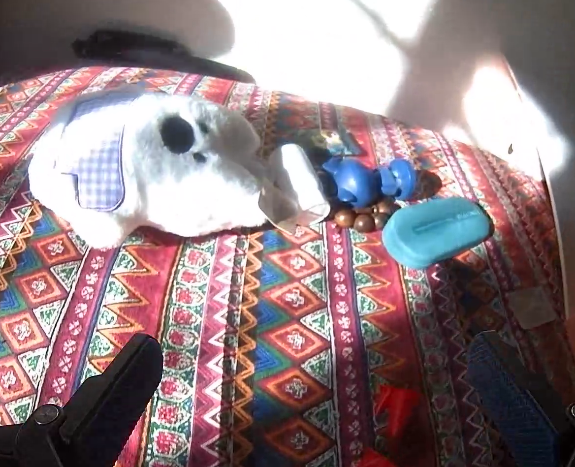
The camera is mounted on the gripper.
<question>Looking at this photo, what's the depth of the teal case at x=436, y=231? Round it. Spell it out.</question>
<answer>eleven inches</answer>
<question>The white roll at x=303, y=184 is how far from the teal case at x=436, y=231? Round it. Spell it out.</question>
<answer>five inches</answer>
<question>Estimate the camera's range to the white roll at x=303, y=184. Round it. Spell it out.</question>
<answer>eleven inches</answer>
